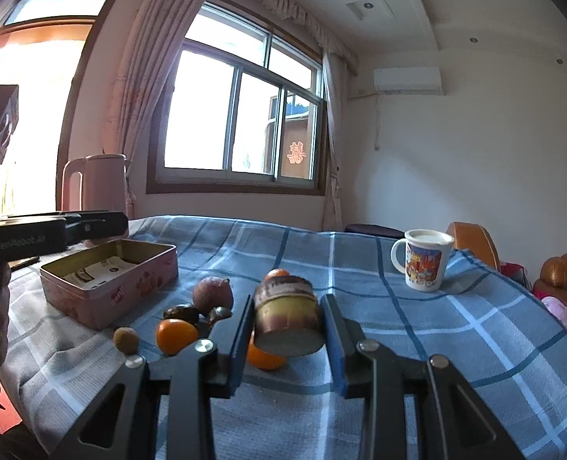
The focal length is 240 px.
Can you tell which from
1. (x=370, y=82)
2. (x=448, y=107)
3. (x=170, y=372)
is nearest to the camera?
(x=170, y=372)

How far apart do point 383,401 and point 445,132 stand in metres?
2.697

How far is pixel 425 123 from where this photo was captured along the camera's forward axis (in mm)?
2030

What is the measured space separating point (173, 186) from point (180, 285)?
1.174 meters

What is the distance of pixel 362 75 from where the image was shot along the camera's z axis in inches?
93.88

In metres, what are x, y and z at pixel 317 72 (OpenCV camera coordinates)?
(0.389, -1.859, 2.332)

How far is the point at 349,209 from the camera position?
275.8cm

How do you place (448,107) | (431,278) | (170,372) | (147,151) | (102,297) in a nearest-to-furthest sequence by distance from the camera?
(170,372)
(102,297)
(431,278)
(147,151)
(448,107)

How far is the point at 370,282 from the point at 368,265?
66mm

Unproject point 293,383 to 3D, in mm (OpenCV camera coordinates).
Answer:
(8, 125, 165)

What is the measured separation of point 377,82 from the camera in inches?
85.23

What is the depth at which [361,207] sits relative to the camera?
2657mm

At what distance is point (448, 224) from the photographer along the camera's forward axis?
2010 millimetres

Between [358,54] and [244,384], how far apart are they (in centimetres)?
338.8

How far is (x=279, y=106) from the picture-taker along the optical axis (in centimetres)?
196.3

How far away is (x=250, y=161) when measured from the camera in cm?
190.7

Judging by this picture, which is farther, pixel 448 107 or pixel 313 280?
pixel 448 107

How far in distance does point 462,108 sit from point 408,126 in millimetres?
695

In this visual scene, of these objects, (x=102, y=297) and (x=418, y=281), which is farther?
(x=418, y=281)

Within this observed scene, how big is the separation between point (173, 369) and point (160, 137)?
143.5cm

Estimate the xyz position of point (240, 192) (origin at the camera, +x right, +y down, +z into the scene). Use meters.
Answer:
(-0.321, -0.280, 1.731)

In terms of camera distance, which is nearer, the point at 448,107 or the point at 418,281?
the point at 418,281

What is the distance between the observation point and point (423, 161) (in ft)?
6.930
